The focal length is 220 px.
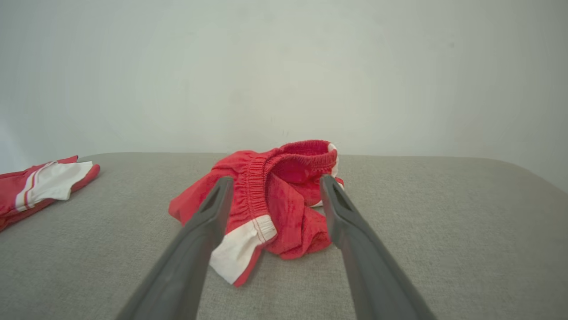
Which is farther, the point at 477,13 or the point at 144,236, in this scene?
the point at 477,13

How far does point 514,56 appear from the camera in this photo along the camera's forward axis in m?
0.426

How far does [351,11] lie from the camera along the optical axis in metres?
0.452

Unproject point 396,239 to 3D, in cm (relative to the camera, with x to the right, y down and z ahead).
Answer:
(11.9, 6.8, 23.2)

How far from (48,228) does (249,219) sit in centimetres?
30.9

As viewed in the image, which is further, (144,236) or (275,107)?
(275,107)

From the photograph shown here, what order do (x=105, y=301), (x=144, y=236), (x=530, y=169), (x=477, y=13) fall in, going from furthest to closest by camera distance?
1. (x=530, y=169)
2. (x=477, y=13)
3. (x=144, y=236)
4. (x=105, y=301)

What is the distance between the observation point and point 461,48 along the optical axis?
0.441m

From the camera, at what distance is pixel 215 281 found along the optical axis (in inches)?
8.21

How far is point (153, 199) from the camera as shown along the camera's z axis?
1.070 ft

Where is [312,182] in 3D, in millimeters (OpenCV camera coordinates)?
(34, 8, 273)

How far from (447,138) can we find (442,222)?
0.379 m

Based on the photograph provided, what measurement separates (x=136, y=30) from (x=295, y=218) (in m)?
0.669

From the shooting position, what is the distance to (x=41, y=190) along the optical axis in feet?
1.078

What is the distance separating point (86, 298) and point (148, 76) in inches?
23.27

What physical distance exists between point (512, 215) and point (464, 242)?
9.8 cm

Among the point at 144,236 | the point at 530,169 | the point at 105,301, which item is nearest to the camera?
the point at 105,301

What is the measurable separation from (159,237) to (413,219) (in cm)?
30.5

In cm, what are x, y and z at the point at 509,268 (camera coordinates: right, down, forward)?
(21.0, 8.6, 19.3)

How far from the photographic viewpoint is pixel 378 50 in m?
0.474

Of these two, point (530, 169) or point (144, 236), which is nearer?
point (144, 236)

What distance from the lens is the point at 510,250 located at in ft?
0.689

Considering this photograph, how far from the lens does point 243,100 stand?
1.901 ft
